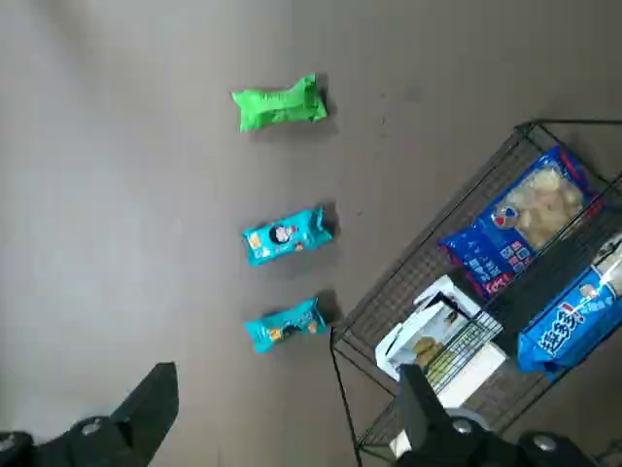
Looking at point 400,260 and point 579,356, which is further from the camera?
point 400,260

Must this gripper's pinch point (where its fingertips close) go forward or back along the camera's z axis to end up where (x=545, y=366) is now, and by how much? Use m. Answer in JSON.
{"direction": "forward", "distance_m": 0.208}

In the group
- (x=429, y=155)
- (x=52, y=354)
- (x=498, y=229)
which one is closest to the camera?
(x=498, y=229)

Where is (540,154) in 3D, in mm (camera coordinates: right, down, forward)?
(312, -111, 511)

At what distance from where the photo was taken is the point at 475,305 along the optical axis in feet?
1.667

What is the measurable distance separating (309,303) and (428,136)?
0.292 m

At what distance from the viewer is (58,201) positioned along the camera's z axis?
60.5cm

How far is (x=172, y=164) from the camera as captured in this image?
575 millimetres

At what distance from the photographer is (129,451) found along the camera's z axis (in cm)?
8.2

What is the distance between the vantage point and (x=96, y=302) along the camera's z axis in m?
0.625

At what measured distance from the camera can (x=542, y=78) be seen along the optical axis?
19.72 inches

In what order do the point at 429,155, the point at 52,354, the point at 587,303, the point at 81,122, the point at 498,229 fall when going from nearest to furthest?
the point at 587,303 → the point at 498,229 → the point at 429,155 → the point at 81,122 → the point at 52,354

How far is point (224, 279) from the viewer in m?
0.594

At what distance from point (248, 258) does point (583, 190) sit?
45.8 cm

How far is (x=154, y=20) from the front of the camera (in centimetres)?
54.5

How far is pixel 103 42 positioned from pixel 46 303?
1.426 feet

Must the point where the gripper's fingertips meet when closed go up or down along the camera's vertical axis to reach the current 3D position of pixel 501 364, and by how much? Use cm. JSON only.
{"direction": "down", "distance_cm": 7.0}

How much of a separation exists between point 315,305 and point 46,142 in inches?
19.53

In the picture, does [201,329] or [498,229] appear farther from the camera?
[201,329]

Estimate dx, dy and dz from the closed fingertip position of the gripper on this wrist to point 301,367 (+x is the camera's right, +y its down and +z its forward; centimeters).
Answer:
(-0.8, 15.7, 44.7)

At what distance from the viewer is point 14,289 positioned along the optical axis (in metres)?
0.638

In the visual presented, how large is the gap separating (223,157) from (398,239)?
29.0 centimetres

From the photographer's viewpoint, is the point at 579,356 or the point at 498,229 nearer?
the point at 579,356

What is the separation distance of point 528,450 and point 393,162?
0.481 metres

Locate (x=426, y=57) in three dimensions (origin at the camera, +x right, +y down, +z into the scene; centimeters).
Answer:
(15.6, -24.3, 51.3)

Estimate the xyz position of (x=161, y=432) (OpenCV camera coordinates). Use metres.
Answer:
(-0.050, 0.065, 0.123)

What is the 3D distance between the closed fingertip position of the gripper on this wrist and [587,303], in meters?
0.322
